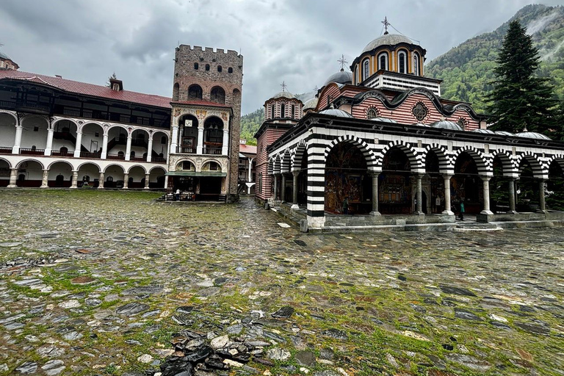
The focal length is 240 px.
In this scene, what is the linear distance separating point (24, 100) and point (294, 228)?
35697mm

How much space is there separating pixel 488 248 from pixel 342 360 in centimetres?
832

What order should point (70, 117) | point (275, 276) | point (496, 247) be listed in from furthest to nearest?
point (70, 117) > point (496, 247) > point (275, 276)

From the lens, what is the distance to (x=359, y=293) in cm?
409

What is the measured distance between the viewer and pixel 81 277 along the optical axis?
4.24 meters

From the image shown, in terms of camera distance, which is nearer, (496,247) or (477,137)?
(496,247)

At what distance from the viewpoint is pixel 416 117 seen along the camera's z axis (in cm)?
1661

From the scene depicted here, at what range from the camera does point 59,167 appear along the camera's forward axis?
3006 cm

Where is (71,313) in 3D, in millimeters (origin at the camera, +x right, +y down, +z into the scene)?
(-2737, 1639, 3072)

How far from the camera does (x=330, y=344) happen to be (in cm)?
269

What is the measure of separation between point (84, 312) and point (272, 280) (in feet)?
9.20

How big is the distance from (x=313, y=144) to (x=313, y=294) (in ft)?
25.1

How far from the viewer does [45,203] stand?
15531 mm

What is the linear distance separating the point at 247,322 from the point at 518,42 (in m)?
31.4

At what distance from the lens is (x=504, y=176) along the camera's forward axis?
14141mm

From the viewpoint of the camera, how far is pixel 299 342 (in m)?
2.71

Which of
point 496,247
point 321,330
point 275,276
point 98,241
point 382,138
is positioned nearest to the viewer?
point 321,330

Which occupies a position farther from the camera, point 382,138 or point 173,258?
point 382,138

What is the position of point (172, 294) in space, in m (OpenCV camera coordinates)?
(-1.75, 1.71, 3.80)

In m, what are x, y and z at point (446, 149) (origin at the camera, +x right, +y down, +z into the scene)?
(8.85, -2.08, 12.73)

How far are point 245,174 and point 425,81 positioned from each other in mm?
38146

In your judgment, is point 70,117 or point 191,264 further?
point 70,117

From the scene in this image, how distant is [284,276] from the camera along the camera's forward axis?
187 inches
